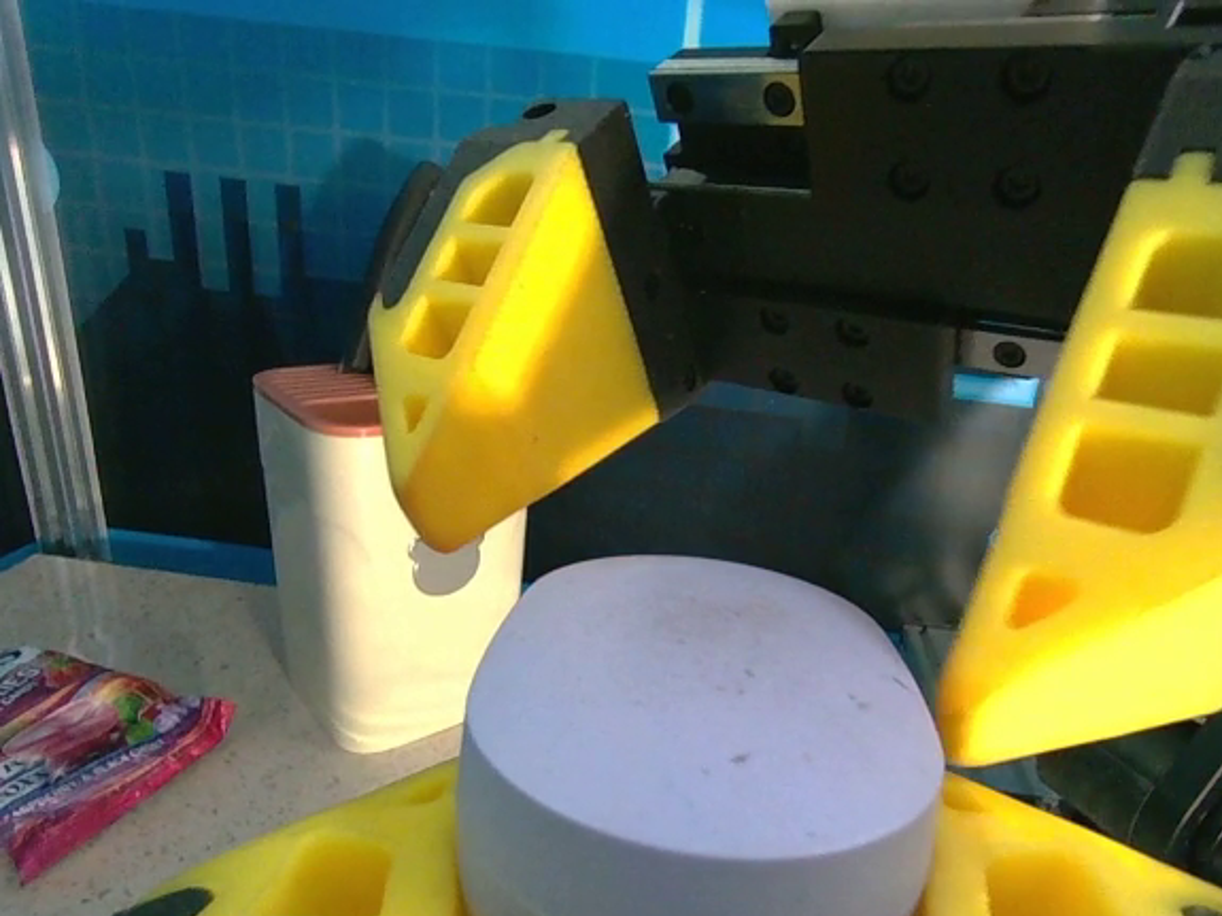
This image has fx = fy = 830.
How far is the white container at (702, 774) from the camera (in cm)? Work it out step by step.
Actual size ≈ 3.5 cm
Opposite edges: (460, 788), (938, 788)
Size in the image = 938 - 460 = 478 px
Distance from the camera = focal length · actual size / size in the image = 830 · 3.5 / 478 = 6.1 cm
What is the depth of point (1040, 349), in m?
0.141
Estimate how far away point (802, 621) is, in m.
0.080
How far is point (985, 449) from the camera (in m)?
0.643
